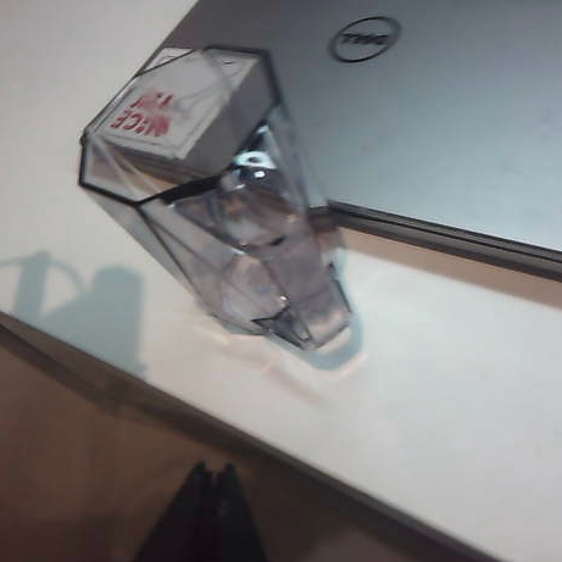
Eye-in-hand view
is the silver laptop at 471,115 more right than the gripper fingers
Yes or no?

yes

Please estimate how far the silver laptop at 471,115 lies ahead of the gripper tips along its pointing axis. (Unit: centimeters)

20 cm

